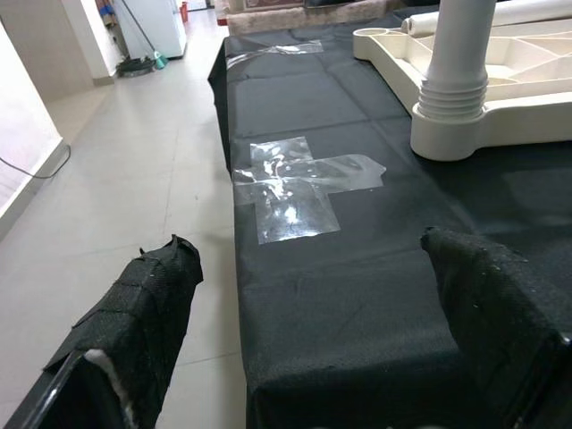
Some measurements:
Farther one, the spot at <255, 164> or the spot at <416, 395>? The spot at <255, 164> is farther.
I'd like the distance from the camera to the spot at <518, 143>. Roughly is fine. I'd estimate 30 cm.
Tell me the distance between the camera and the spot at <258, 307>. Roughly is fine. About 20 cm.
Is the spot at <419, 121> less than 14 cm from the camera? Return a boolean. false
Find the distance between the spot at <248, 31> and the camera. Roughly is fine. 107 cm from the camera.
